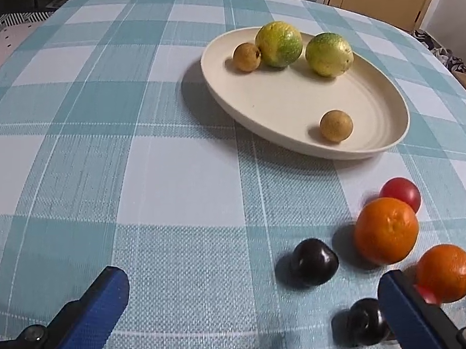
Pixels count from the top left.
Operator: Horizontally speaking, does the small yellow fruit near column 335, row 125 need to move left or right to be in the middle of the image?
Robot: Left.
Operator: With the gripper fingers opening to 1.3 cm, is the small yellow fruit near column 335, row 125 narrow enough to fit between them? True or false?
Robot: False.
